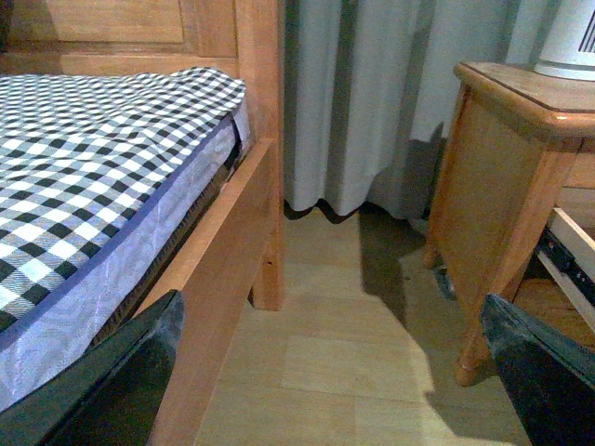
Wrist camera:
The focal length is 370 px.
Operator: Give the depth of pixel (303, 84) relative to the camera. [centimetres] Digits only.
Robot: 88.4
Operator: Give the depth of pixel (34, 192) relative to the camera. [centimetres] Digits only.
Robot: 23.1
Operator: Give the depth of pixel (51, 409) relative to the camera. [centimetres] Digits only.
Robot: 6.1
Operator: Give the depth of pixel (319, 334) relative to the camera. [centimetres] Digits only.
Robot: 74.5
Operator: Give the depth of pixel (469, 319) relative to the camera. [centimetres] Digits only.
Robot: 61.1
